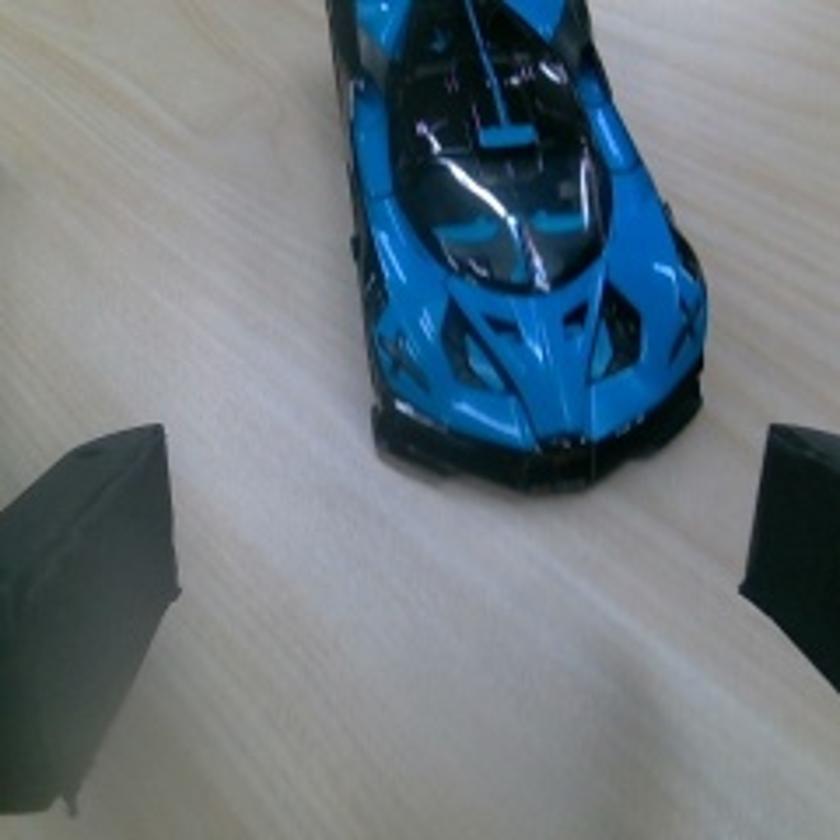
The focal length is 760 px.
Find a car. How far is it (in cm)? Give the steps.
Pixel: (526, 264)
Endpoints: (355, 254), (672, 222)
Span in pixels = √((672 − 355)² + (254 − 222)²) = 319 px
Real span ≈ 6.6 cm
Depth = focal length × real span / span in pixels = 760 × 6.6 / 319 = 15.7 cm
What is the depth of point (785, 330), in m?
0.169
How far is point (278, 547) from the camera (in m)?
0.146
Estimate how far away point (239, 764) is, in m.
0.126
